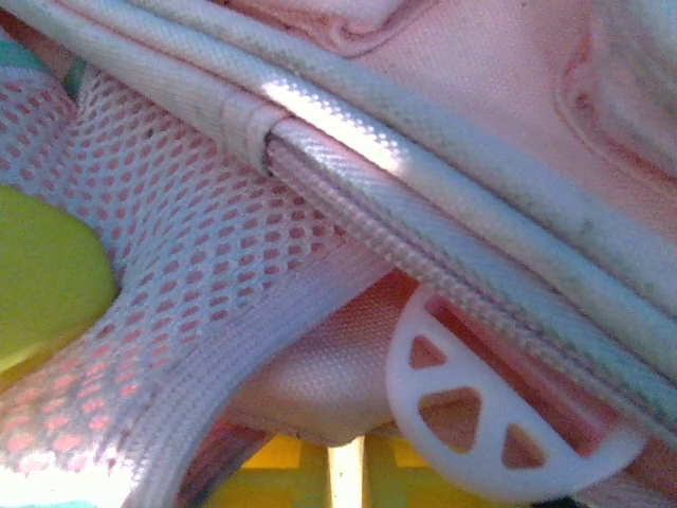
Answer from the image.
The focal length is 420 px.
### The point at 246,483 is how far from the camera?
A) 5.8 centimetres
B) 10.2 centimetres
A)

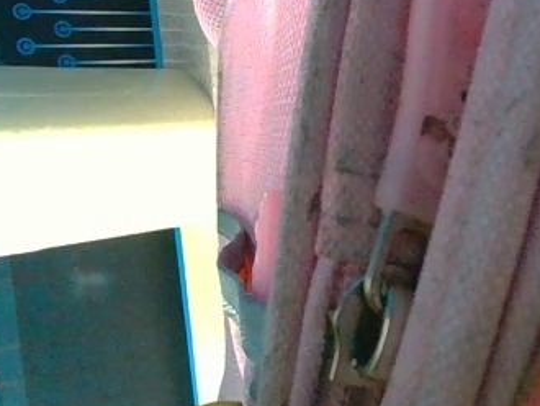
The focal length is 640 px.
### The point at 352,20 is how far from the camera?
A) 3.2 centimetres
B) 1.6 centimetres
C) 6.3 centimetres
C)

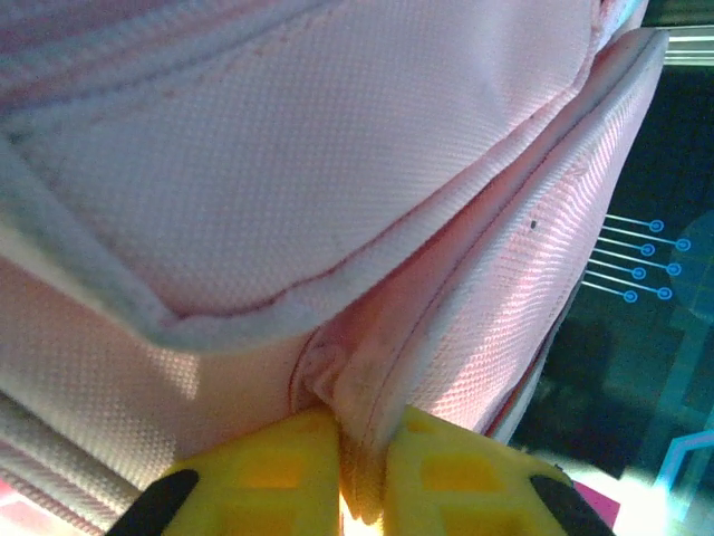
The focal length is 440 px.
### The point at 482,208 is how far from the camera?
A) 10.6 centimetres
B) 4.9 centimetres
A)

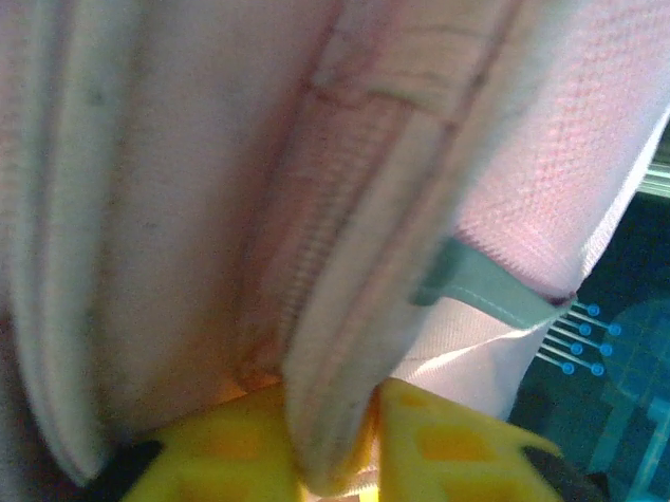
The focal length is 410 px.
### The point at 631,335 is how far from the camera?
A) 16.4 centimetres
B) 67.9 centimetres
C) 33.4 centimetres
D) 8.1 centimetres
B)

